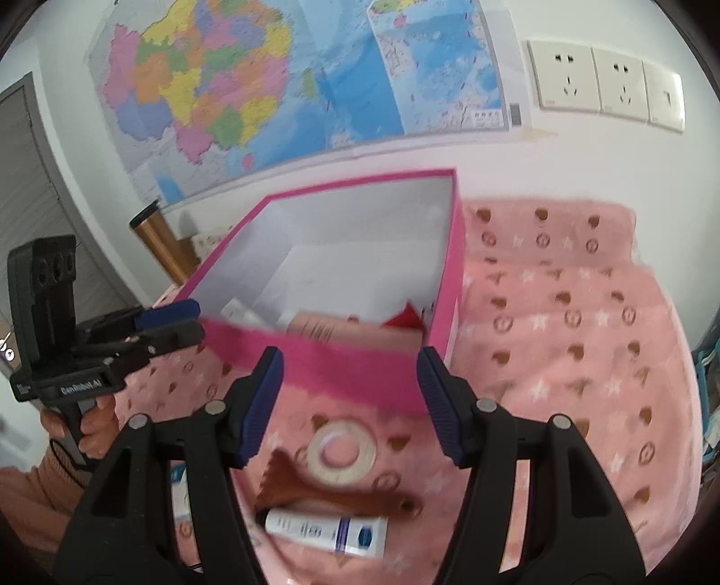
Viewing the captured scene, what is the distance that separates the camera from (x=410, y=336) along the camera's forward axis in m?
0.23

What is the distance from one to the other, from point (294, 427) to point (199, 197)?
0.53 m

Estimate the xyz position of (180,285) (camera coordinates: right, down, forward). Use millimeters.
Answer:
(-387, 7, 553)

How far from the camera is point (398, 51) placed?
23.3cm

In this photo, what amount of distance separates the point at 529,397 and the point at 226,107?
0.55 metres

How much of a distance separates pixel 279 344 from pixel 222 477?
145 millimetres

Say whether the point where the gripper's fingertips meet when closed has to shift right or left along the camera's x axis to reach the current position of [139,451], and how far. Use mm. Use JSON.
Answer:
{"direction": "left", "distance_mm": 58}

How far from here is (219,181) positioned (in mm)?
480

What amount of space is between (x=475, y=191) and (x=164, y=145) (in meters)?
0.62

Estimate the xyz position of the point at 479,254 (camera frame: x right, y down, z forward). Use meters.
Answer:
(0.170, -0.037, 0.333)

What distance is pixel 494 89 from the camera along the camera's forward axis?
0.22 m

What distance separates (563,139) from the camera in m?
0.22

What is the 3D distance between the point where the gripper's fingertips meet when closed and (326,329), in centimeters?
14.1

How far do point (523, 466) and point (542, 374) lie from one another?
8.3 centimetres

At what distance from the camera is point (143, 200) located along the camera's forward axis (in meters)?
0.64

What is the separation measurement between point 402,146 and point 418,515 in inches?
15.23

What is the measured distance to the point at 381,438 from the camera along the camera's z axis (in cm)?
20.4

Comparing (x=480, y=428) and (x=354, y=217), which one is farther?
(x=354, y=217)

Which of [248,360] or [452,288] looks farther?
[248,360]

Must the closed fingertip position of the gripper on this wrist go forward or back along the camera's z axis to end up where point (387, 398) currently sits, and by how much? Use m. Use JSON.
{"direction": "forward", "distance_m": 0.072}

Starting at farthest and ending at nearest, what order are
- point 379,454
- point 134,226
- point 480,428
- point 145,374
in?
1. point 134,226
2. point 145,374
3. point 379,454
4. point 480,428

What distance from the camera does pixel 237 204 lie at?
50.6 centimetres

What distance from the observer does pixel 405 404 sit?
0.651 feet

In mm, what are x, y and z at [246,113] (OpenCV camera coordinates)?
(-162, -266, 355)

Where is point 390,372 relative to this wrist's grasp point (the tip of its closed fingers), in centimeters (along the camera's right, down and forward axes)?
(2.4, 1.8, 3.2)

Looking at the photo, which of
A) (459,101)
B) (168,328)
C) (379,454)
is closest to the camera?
(168,328)

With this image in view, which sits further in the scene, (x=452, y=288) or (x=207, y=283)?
(x=207, y=283)
